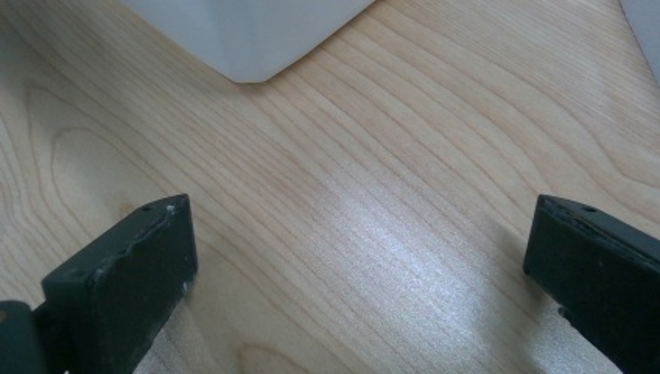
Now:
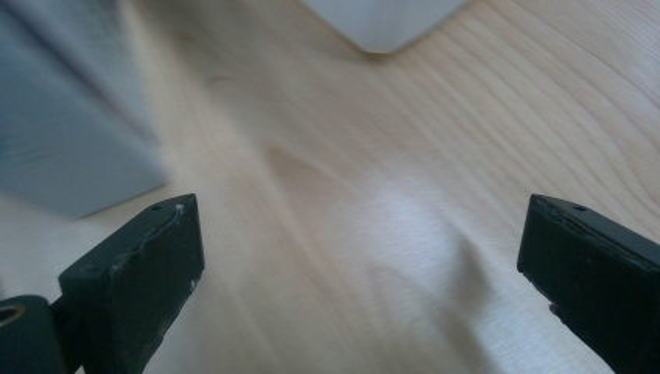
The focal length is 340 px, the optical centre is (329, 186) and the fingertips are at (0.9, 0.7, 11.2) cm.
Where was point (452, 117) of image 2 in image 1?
[340, 145]
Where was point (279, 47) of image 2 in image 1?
[141, 87]
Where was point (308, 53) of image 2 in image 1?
[173, 91]
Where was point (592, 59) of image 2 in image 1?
[493, 67]
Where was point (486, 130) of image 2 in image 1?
[380, 155]
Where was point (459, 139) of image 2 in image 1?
[349, 169]
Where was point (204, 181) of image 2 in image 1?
[35, 256]
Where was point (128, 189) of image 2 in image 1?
out of view
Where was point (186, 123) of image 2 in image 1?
[16, 187]
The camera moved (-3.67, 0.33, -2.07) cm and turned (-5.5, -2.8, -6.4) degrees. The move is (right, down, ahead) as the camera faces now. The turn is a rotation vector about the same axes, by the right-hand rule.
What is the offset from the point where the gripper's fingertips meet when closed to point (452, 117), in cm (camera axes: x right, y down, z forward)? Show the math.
Match in image 1: (340, 145)
Lens distortion: small
Corrected for the turn = (340, 145) rotated by (5.5, 2.8, 6.4) degrees = (363, 114)
Shift in x = 363 - 452 = -89 px
Pixels from centre = 363 - 329 = 34 px
Depth = (focal length × move right - pixels from centre × move ahead) / shift = (340 × (-3.67) - 34 × (-2.07)) / (-89) = (-1247.8 - (-70.38)) / (-89) = -1177.42 / (-89) = 13.2 cm
Right of the camera = (x - centre x) × depth / focal length = (452 - 329) × 13.2 / 340 = 4.8 cm
Down from the camera = (y - centre y) × depth / focal length = (117 - 186) × 13.2 / 340 = -2.7 cm
From the fingertips = (right, down, depth) - fingertips = (4.8, -2.7, 13.2) - (0.9, 0.7, 11.2) = (3.9, -3.4, 2.0) cm
Between the fingers? no
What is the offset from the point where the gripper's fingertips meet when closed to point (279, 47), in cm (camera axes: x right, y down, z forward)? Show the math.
Match in image 1: (141, 87)
Lens distortion: small
Corrected for the turn = (141, 87) rotated by (5.5, 2.8, 6.4) degrees = (170, 34)
Shift in x = 170 - 279 = -109 px
Pixels from centre = 170 - 329 = -159 px
Depth = (focal length × move right - pixels from centre × move ahead) / shift = (340 × (-3.67) - (-159) × (-2.07)) / (-109) = (-1247.8 - 329.13) / (-109) = -1576.93 / (-109) = 14.5 cm
Right of the camera = (x - centre x) × depth / focal length = (279 - 329) × 14.5 / 340 = -2.1 cm
Down from the camera = (y - centre y) × depth / focal length = (47 - 186) × 14.5 / 340 = -5.9 cm
From the fingertips = (right, down, depth) - fingertips = (-2.1, -5.9, 14.5) - (0.9, 0.7, 11.2) = (-3.0, -6.6, 3.3) cm
Between the fingers? no
